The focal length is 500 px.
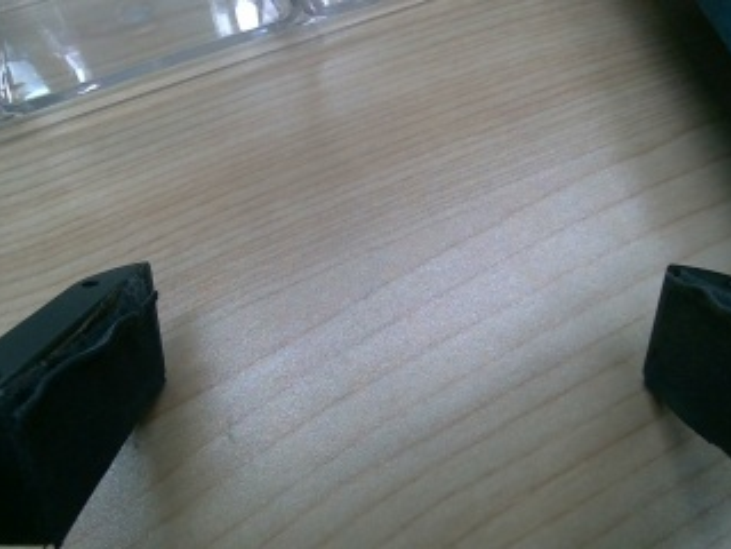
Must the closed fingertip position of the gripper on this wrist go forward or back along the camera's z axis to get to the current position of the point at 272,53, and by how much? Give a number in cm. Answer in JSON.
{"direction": "forward", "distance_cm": 1.9}

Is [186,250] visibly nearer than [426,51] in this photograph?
Yes

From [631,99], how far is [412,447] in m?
0.101

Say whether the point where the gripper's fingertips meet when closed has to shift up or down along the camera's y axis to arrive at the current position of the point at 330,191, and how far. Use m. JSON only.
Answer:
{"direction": "up", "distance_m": 0.021}

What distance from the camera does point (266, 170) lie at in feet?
0.377

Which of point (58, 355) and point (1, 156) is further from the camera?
point (1, 156)

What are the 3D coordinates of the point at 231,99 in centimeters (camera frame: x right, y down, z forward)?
(-3.4, -4.4, 12.4)

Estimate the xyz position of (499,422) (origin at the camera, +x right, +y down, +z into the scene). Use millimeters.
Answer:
(25, 27, 93)

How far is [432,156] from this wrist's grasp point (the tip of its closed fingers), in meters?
0.031

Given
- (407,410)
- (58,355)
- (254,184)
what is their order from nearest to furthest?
(58,355), (407,410), (254,184)

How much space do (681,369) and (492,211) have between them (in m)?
0.048

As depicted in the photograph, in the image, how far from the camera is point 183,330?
3.88 inches

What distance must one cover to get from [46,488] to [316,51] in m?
0.115

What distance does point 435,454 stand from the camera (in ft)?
0.295

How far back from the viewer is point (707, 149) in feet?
0.391

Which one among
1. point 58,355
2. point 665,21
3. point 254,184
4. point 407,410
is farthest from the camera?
point 665,21

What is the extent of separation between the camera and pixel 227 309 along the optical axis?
101mm

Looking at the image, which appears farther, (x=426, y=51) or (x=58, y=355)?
(x=426, y=51)

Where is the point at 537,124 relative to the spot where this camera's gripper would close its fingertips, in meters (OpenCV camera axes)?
(0.035, -0.038, 0.010)

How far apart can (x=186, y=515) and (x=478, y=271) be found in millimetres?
72

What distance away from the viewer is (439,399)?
0.308ft

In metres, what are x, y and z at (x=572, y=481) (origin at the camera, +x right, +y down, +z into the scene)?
(0.037, 0.037, 0.088)

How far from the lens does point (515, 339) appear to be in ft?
0.325

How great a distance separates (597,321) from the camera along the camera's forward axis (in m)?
0.101

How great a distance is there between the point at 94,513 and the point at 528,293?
0.091 m

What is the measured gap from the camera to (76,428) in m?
0.062

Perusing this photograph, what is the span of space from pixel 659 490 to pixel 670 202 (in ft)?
0.204
